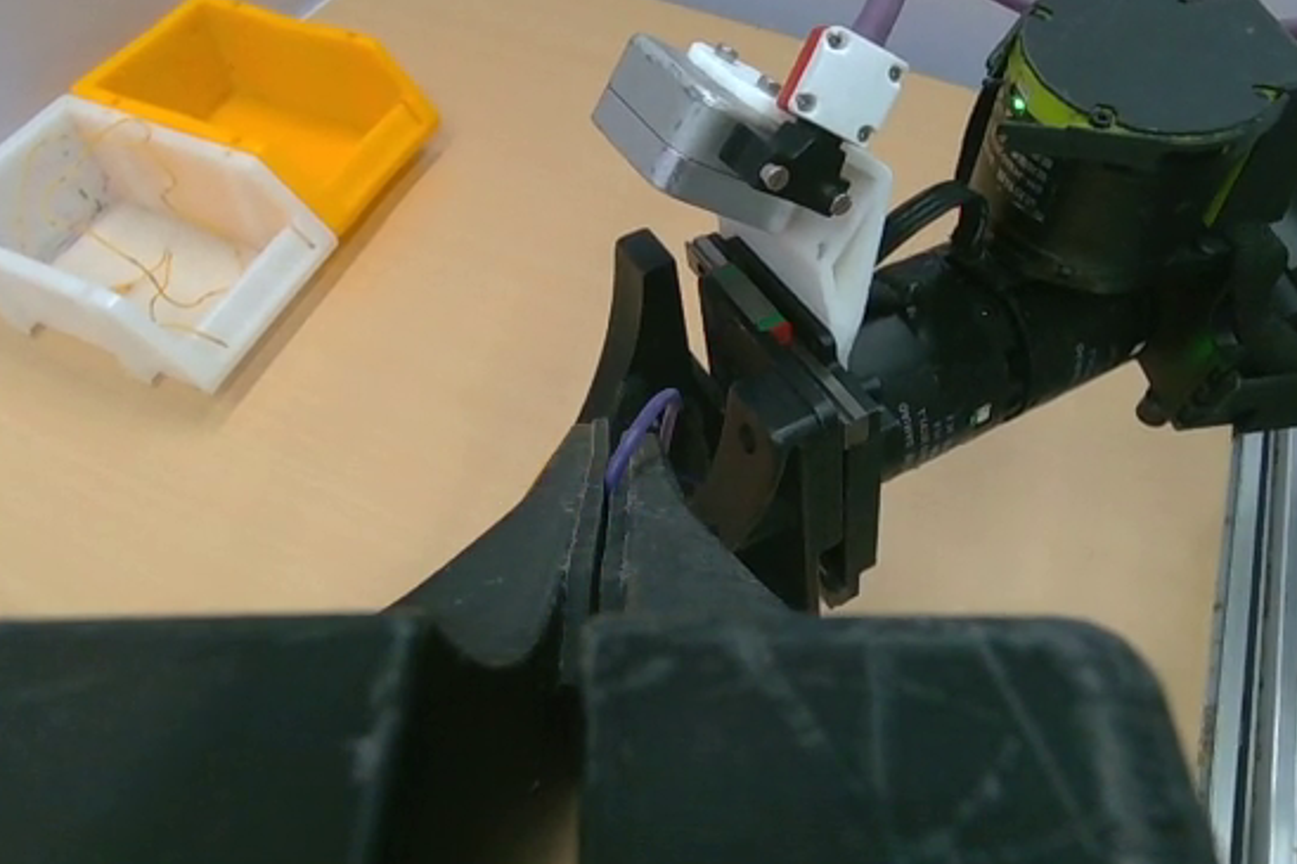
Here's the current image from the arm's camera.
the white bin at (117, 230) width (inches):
5.4
